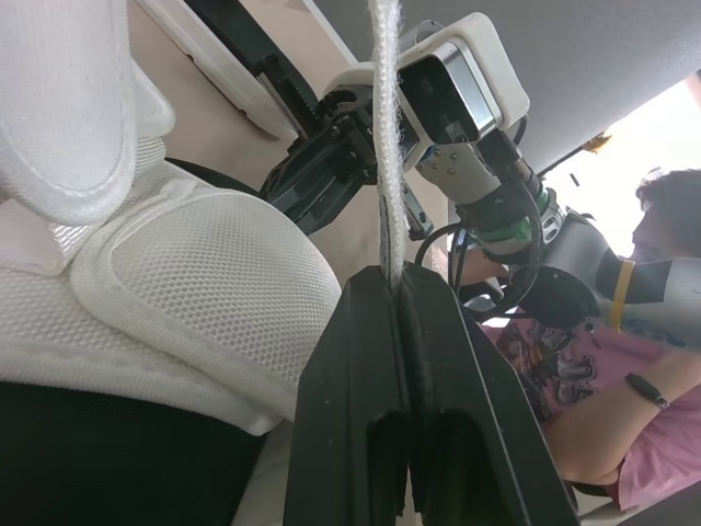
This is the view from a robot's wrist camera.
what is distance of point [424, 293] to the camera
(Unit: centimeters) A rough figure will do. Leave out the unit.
7
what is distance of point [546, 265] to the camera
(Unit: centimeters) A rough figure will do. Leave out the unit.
30
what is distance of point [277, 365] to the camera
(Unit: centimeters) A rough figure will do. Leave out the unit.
9
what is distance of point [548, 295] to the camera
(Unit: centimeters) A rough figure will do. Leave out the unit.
31
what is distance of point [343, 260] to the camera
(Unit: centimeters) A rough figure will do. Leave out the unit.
30
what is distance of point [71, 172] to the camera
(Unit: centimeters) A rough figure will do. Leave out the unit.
7
